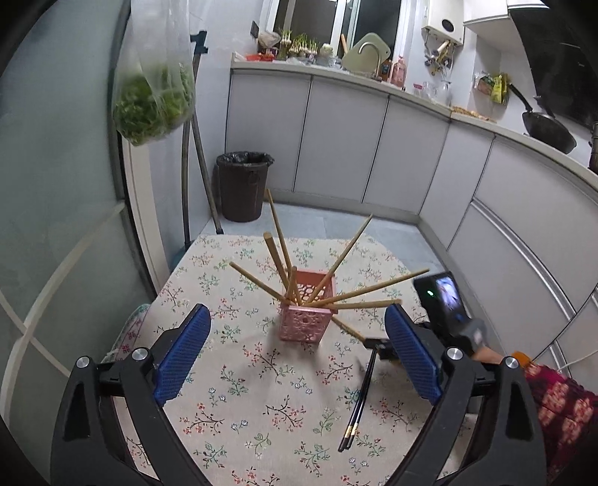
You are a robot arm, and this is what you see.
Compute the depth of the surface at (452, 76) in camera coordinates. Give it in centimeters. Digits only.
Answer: 112.4
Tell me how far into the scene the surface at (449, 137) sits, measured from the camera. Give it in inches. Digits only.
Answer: 39.1
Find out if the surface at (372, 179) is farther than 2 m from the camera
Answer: nope
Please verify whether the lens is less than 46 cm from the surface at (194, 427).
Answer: yep
